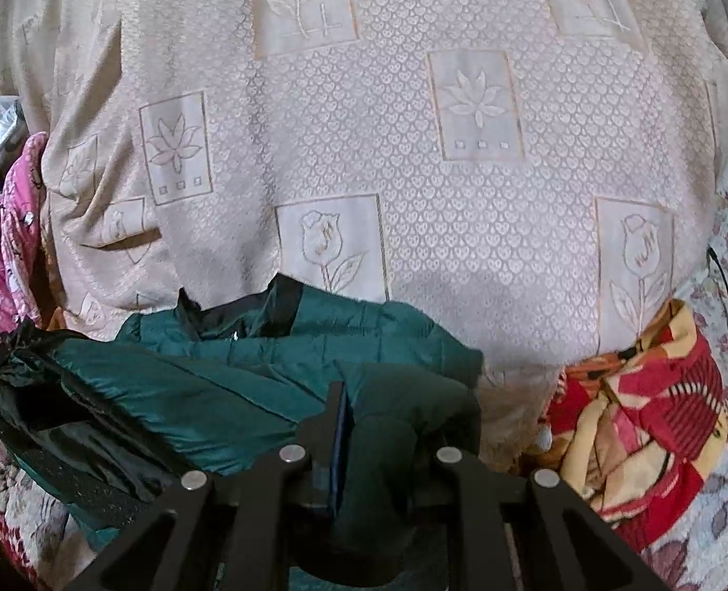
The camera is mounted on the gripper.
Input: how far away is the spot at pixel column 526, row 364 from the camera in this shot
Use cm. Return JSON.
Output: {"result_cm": 29}
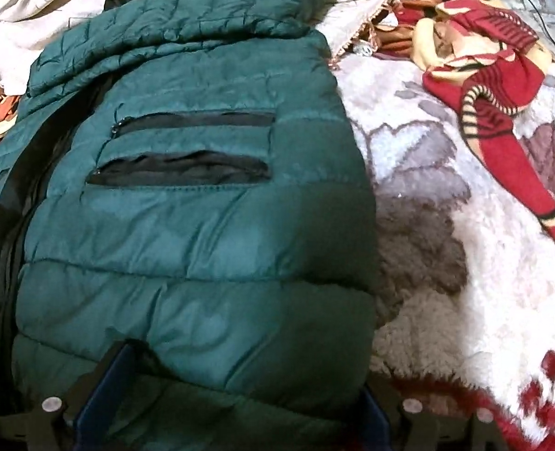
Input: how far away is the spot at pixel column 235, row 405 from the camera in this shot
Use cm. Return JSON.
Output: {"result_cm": 8}
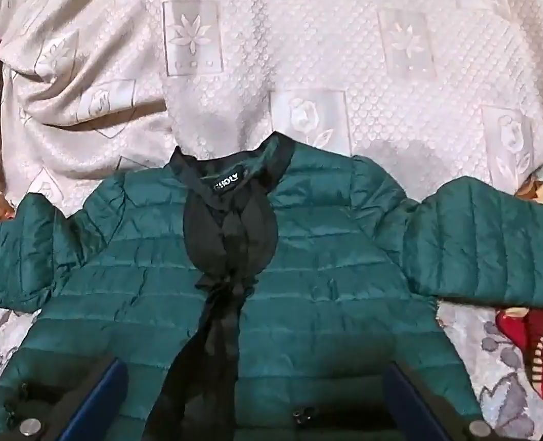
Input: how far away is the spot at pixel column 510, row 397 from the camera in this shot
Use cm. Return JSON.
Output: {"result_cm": 19}
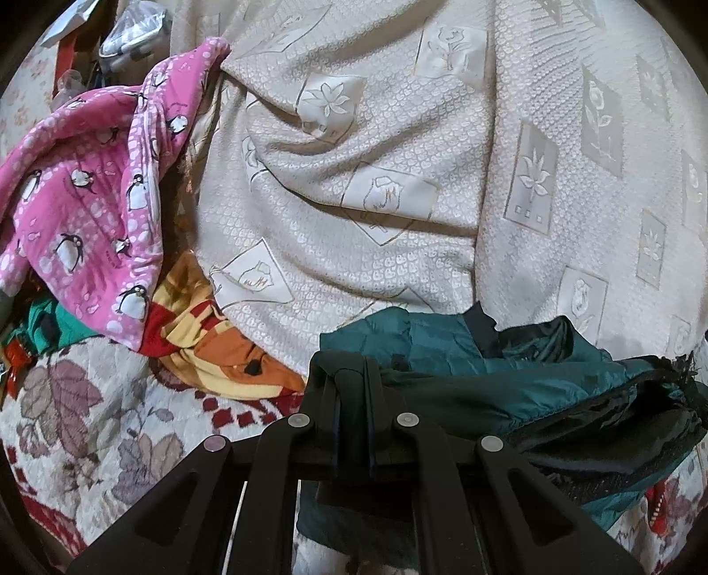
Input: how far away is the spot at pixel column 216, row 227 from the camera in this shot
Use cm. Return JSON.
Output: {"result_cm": 40}
